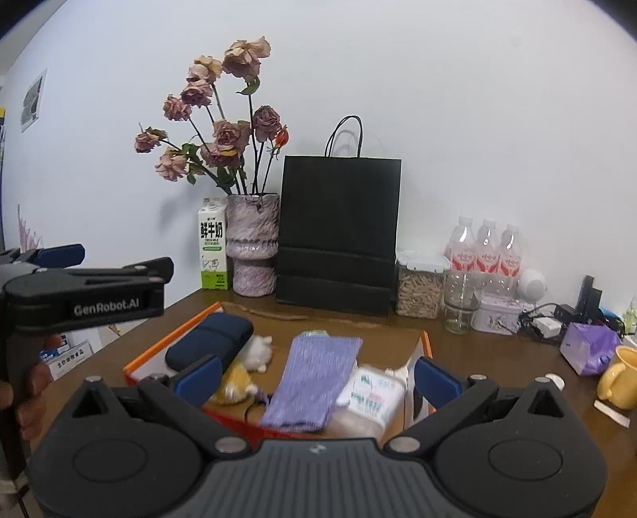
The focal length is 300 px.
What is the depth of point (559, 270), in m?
0.598
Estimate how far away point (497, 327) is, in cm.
55.9
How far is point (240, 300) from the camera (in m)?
0.698
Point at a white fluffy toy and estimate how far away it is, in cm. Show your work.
Pixel: (255, 355)
Opposite edges: (253, 371), (256, 335)
Apparent size = sqrt((256 - 253)^2 + (371 - 335)^2) = 36 px
Physical size: about 5.4 cm
Distance from the camera = focal length * physical size / apparent size = 300 * 5.4 / 36 = 45.0 cm
